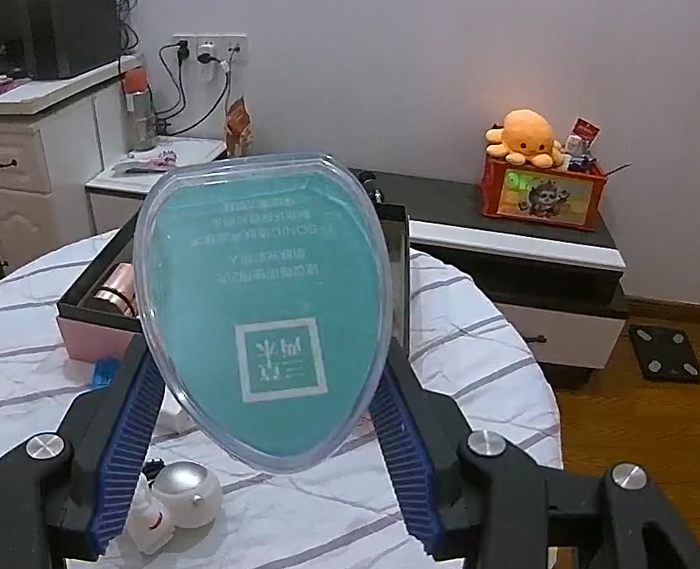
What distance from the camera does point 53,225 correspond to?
119.6 centimetres

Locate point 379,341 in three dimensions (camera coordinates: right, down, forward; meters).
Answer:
(0.006, 0.011, 0.097)

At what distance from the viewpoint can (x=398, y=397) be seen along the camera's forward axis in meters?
0.099

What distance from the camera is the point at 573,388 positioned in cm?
137.0

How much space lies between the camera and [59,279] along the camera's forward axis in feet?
1.555

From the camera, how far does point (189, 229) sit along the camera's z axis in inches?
3.75

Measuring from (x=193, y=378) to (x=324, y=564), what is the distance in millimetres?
240

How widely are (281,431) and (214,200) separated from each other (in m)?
0.047

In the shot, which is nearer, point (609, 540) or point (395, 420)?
point (609, 540)

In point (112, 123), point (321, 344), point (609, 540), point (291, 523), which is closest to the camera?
point (609, 540)

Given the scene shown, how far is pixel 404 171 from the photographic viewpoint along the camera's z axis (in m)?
1.526

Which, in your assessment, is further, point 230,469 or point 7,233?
point 7,233

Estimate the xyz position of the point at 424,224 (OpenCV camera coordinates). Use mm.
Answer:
(189, -148, 1270)

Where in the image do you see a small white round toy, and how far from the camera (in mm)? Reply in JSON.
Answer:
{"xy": [180, 499], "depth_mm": 269}

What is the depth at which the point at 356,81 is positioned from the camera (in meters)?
1.393

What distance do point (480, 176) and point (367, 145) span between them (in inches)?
14.06

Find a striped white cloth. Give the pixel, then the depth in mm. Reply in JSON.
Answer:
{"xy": [312, 565], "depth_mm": 274}

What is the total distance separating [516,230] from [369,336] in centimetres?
126.6

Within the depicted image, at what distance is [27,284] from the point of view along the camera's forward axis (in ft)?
1.507
